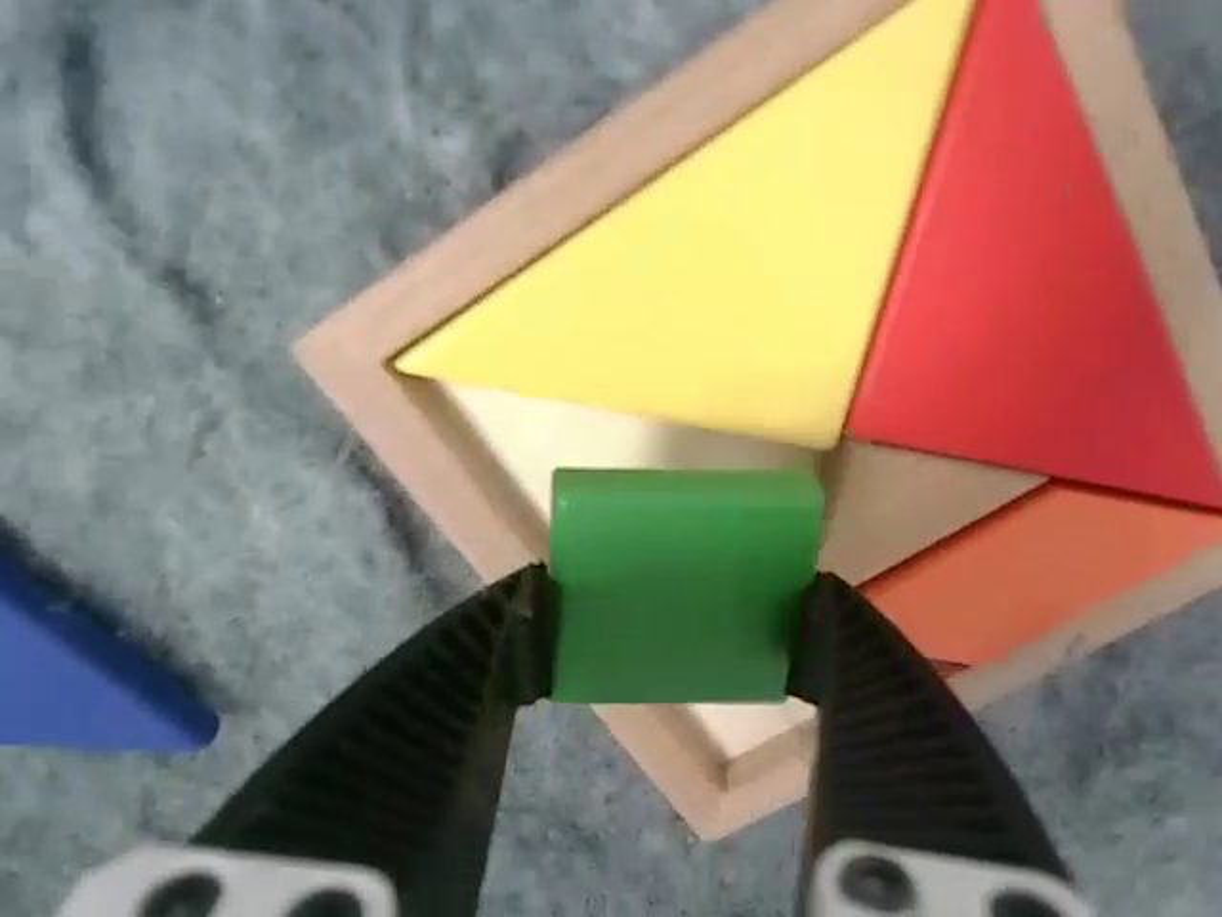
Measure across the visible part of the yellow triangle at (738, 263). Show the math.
Actual span ≈ 4.7 cm
Endpoints: (672, 166), (844, 416)
Span in the image = sqrt((844 - 672)^2 + (416 - 166)^2) = 303 px
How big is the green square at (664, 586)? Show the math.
Actual span ≈ 3.4 cm
Endpoints: (558, 586), (806, 586)
Span in the image = 806 - 558 = 248 px
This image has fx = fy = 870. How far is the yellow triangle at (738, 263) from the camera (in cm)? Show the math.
Distance = focal length * actual span / span in the image = 870 * 4.7 / 303 = 13.5 cm
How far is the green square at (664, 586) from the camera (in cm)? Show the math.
Distance = focal length * actual span / span in the image = 870 * 3.4 / 248 = 11.9 cm
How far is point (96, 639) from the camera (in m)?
0.15
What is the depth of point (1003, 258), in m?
0.13
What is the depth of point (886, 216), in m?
0.12
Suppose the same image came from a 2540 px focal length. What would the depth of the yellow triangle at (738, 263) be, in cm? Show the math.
Distance = focal length * actual span / span in the image = 2540 * 4.7 / 303 = 39.4 cm
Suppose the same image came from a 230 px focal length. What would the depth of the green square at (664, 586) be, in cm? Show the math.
Distance = focal length * actual span / span in the image = 230 * 3.4 / 248 = 3.2 cm
